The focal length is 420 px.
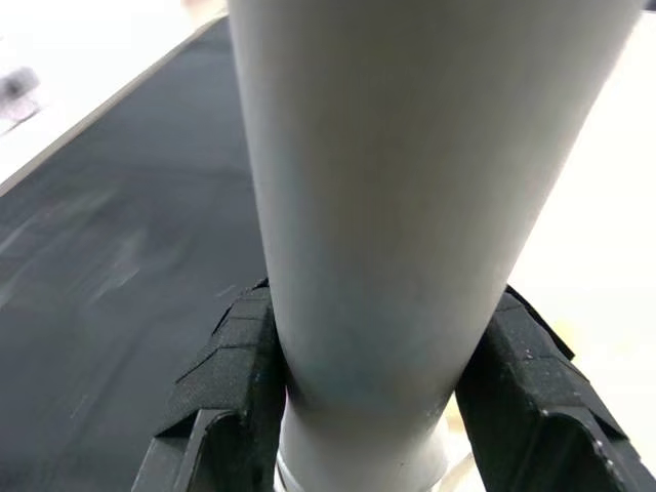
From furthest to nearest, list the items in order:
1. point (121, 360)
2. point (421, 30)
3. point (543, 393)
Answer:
point (121, 360)
point (543, 393)
point (421, 30)

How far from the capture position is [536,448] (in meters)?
0.059

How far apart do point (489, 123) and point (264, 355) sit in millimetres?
48

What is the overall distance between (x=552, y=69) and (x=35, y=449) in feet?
0.770

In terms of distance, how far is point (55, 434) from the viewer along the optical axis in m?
0.187

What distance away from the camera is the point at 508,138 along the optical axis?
0.141ft

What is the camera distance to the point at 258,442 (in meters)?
0.063

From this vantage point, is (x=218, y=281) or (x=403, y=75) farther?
(x=218, y=281)

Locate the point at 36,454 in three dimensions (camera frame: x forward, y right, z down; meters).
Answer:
(0.181, -0.127, 0.094)

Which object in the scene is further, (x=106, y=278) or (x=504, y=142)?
(x=106, y=278)

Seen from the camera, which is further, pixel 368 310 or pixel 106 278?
pixel 106 278

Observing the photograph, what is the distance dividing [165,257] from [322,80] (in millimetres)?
239

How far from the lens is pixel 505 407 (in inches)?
2.49

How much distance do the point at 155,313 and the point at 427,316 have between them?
209 mm

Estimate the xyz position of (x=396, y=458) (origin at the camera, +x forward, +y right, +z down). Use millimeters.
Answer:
(79, 13, 42)

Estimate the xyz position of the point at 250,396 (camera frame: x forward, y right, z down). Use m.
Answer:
(0.061, -0.011, 0.023)

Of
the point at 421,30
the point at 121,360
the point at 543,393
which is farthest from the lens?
the point at 121,360

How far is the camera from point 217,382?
0.204 feet

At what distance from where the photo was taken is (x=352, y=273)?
5.2cm

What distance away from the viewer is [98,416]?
192mm

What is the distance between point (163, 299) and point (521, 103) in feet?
0.754

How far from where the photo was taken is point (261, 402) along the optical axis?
0.210 ft
